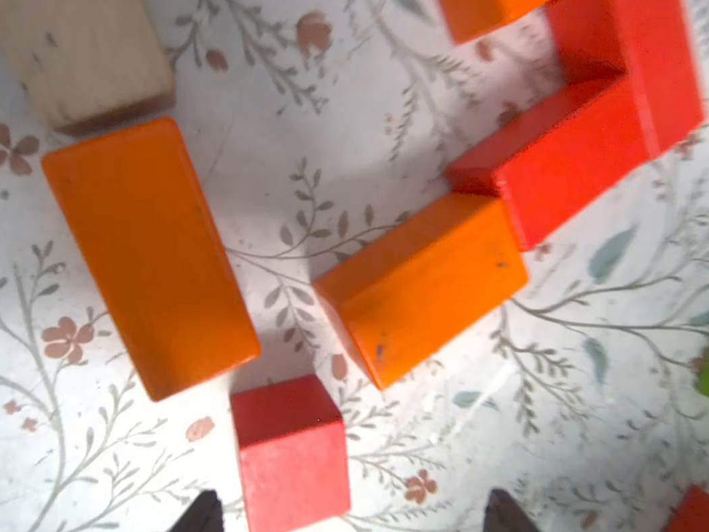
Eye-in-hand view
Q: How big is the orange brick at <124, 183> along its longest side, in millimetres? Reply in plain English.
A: The overall length of the orange brick at <124, 183> works out to 58 millimetres.
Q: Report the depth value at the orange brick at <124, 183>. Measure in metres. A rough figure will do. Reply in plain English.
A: Along the camera's viewing axis, the orange brick at <124, 183> is 0.10 metres out.
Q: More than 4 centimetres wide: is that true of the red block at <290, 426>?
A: No
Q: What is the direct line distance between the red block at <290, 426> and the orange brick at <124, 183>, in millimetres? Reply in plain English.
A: The vector from the red block at <290, 426> to the orange brick at <124, 183> has a length of 74 millimetres.
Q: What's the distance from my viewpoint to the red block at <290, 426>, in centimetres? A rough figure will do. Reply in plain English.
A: Looking through the camera, the red block at <290, 426> is about 13 centimetres away.
